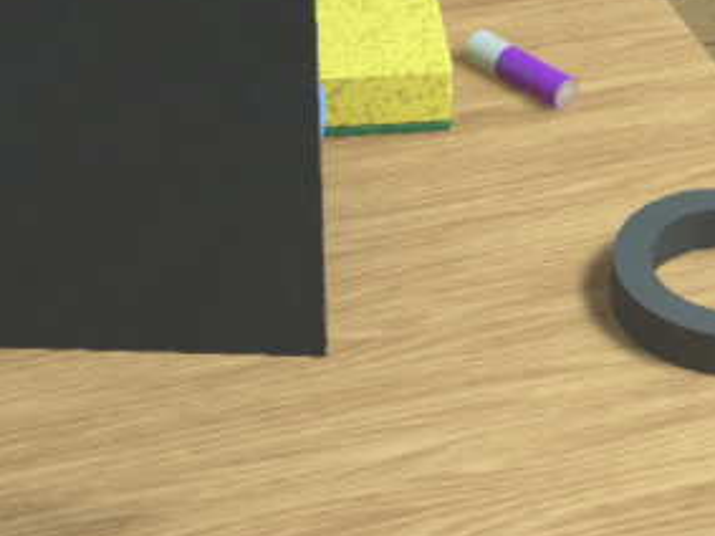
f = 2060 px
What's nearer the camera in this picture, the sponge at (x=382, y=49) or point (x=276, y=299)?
Point (x=276, y=299)
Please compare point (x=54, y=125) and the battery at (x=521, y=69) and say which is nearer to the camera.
Point (x=54, y=125)
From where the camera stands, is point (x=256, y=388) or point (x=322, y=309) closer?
Point (x=322, y=309)
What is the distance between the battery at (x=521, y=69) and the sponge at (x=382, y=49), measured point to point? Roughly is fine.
Approx. 8 centimeters
